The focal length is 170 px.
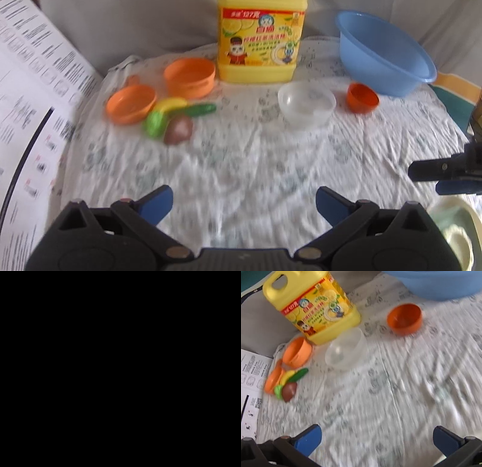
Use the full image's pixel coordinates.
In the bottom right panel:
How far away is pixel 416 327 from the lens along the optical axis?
27.7 centimetres

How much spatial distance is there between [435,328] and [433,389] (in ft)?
0.390

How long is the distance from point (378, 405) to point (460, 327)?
0.189m

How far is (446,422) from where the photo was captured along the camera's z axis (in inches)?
7.57

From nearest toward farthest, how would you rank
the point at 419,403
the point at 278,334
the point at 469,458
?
the point at 469,458 < the point at 419,403 < the point at 278,334

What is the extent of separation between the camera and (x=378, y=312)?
380mm

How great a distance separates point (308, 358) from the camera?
451 millimetres

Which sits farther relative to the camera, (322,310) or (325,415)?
(322,310)

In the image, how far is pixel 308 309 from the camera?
35.9 centimetres

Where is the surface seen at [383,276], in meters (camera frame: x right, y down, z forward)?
(0.053, -0.248, 0.414)

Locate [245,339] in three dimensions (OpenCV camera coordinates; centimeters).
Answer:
(-50.3, -13.8, 62.1)

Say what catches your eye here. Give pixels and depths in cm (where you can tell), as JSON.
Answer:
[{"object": "yellow detergent jug", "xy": [312, 308], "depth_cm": 35.8}, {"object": "orange plate", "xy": [273, 378], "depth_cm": 50.6}, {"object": "clear bowl", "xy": [345, 352]}, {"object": "small orange bowl", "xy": [404, 319], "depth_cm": 31.5}]

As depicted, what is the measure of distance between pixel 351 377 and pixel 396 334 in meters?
0.118

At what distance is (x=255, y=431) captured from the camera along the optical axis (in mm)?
475

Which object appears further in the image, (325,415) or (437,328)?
(325,415)

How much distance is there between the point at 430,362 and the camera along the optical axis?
25.2cm

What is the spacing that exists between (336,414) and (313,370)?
0.155 m

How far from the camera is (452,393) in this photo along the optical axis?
0.682 feet
